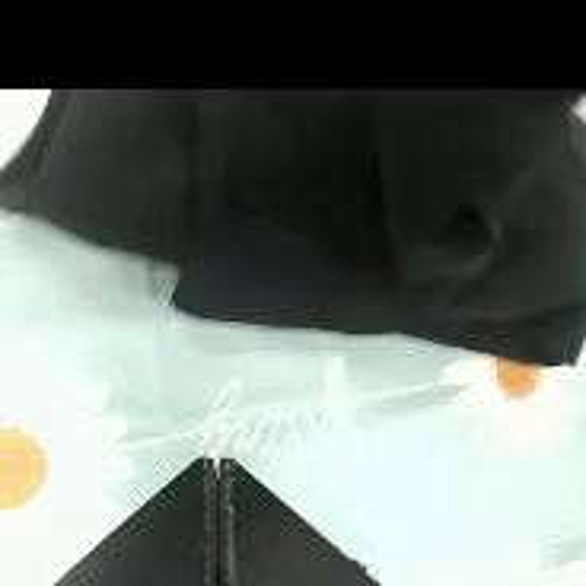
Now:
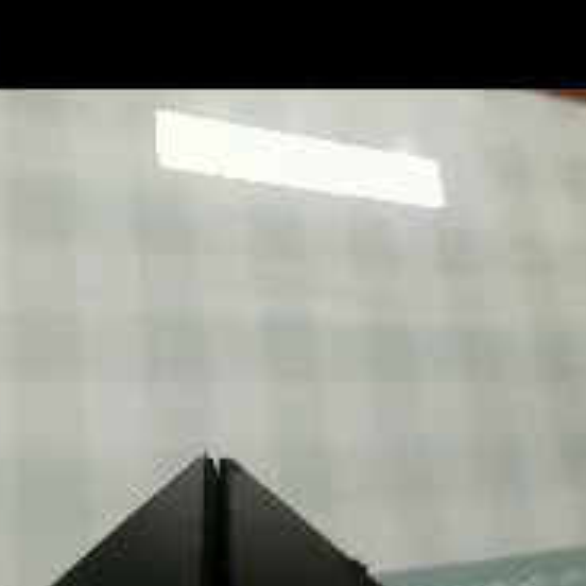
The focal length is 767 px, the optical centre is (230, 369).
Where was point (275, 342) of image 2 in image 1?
out of view
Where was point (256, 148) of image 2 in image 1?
out of view
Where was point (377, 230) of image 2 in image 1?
out of view
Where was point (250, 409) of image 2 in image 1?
out of view
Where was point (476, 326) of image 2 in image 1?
out of view
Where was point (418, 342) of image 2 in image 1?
out of view
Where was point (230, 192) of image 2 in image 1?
out of view
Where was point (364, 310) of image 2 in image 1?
out of view
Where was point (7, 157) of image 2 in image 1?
out of view
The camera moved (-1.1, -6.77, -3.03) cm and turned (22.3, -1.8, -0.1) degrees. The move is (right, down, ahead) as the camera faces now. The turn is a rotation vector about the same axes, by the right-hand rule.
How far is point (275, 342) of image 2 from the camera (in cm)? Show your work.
Match in image 1: out of view, so can't triangulate
Estimated depth ≈ 48.9 cm
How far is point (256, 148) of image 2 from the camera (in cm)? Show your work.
Match in image 1: out of view, so can't triangulate
Estimated depth ≈ 52.8 cm
